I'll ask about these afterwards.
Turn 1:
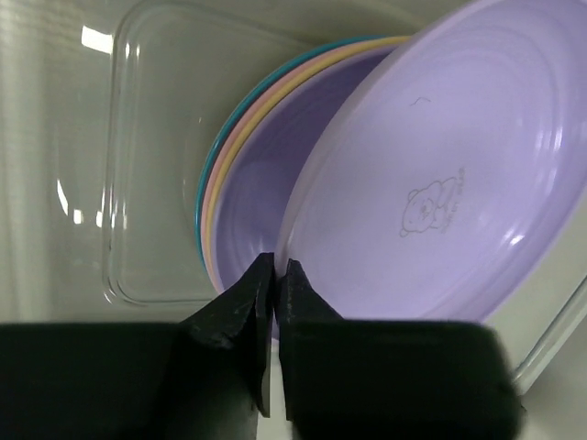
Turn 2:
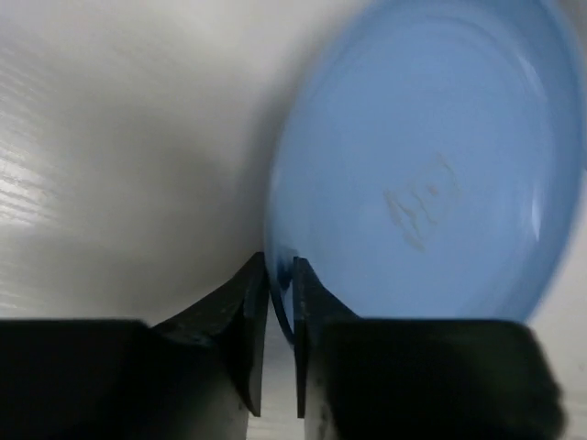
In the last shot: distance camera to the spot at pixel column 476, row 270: 207 millimeters
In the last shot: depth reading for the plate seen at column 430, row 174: 174 millimeters
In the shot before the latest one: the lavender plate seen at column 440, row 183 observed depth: 174 millimeters
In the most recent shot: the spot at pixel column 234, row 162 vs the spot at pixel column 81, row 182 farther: the spot at pixel column 234, row 162
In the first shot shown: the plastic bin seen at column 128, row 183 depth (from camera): 199 millimeters
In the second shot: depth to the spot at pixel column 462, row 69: 167 millimeters
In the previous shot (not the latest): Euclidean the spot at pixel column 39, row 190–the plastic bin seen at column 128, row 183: 42 millimeters
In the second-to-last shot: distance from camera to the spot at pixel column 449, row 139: 160 millimeters
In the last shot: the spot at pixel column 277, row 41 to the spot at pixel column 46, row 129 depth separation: 28 millimeters
